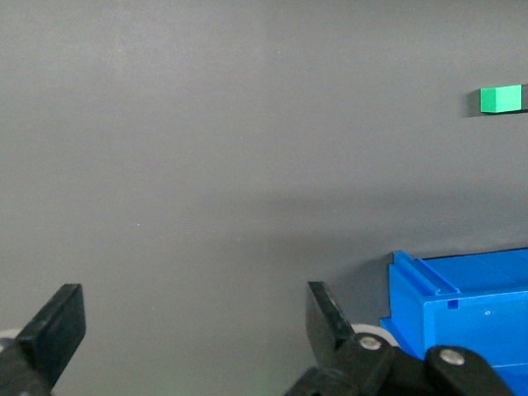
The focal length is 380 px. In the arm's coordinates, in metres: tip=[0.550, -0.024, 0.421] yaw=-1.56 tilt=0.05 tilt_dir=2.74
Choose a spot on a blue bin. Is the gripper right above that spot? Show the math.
Blue bin: at (469, 302)
Going straight down, the gripper lands at: (219, 167)
Gap right in the picture ≈ 0.305 m
Gap up in the picture ≈ -0.151 m
Picture right, in the arm's axes = (cos(yaw), sin(yaw)) = (cos(-1.56), sin(-1.56)) = (0.011, -1.000)
Picture up, in the arm's axes = (-sin(yaw), cos(yaw)) = (1.000, 0.011)
Move = gap right × picture right + gap up × picture up = 0.305 × (0.011, -1.000) + (-0.151) × (1.000, 0.011) = (-0.148, -0.307) m
Target = tip + move = (0.550, -0.024) + (-0.148, -0.307) = (0.402, -0.331) m
Length of the move = √((-0.148)² + (-0.307)²) = 0.341 m
Lined up (within 0.02 m)? 0.341 ≥ 0.02, so no
